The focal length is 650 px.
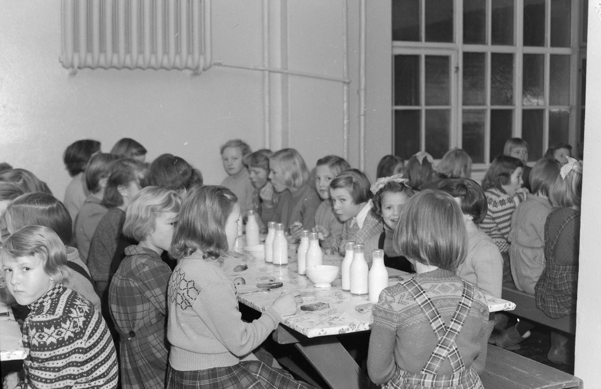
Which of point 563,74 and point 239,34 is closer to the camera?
point 239,34

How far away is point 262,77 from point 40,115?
215 centimetres

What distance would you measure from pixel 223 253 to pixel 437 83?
5.30m

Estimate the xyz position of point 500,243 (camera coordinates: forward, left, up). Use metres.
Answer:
(4.58, -1.41, -0.35)

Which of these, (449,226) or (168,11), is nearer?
(449,226)

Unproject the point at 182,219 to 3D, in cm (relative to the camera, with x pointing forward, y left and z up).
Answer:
(239, 44, -9)

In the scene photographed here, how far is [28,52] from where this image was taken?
19.4 feet

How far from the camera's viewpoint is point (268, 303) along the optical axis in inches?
105

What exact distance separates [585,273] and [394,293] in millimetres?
1184

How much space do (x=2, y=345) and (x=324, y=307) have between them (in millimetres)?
1164

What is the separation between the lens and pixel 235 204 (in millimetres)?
2438

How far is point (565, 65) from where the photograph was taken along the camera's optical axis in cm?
761

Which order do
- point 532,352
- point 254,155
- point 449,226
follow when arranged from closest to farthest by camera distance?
point 449,226
point 532,352
point 254,155

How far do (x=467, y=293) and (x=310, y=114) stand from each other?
463 centimetres

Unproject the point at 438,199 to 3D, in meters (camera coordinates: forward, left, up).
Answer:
(2.04, -0.44, -0.02)

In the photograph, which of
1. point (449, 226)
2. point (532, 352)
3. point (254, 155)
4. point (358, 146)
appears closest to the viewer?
point (449, 226)

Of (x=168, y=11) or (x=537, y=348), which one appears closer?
(x=537, y=348)

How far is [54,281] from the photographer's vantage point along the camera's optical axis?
2.19 m

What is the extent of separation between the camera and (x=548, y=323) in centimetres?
368

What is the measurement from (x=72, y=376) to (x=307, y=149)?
4.62m

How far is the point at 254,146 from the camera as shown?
6.55 meters

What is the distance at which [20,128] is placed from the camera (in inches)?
236

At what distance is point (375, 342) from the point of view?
2.02m
